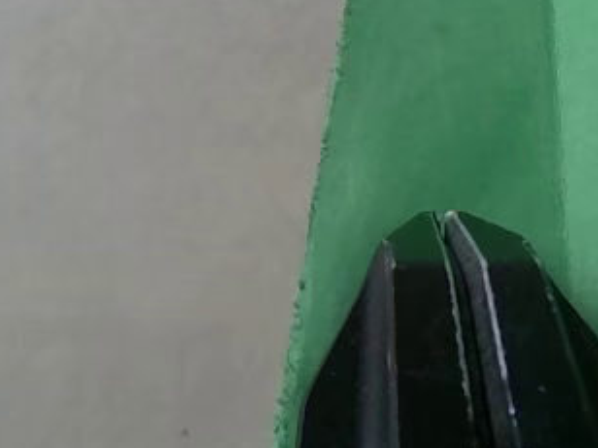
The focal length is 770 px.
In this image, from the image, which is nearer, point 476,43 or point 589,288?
point 589,288

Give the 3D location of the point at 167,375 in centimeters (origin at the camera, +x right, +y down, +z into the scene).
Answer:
(-1.7, 1.9, 10.1)

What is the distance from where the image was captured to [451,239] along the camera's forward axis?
87 mm

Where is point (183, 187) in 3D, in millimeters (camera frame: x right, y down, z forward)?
(-16, -5, 113)

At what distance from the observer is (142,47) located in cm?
12.6

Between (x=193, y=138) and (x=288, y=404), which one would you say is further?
(x=193, y=138)

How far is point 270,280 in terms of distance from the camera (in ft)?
0.345

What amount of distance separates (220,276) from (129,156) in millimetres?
25

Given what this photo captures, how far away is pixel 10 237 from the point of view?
113 mm

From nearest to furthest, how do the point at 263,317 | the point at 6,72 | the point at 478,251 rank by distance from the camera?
the point at 478,251
the point at 263,317
the point at 6,72

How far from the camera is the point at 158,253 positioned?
109mm

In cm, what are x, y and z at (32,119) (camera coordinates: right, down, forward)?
(-4.1, -1.6, 12.2)

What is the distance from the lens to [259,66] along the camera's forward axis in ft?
0.399

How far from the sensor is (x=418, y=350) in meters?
0.067

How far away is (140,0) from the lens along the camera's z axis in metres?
0.131

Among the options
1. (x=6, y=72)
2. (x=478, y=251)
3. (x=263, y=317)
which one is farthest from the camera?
(x=6, y=72)

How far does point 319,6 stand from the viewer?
0.126 m

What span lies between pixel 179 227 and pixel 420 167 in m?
0.035

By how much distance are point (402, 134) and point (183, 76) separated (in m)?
0.037

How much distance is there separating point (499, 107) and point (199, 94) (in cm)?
4.6

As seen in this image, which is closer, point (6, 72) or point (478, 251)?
point (478, 251)
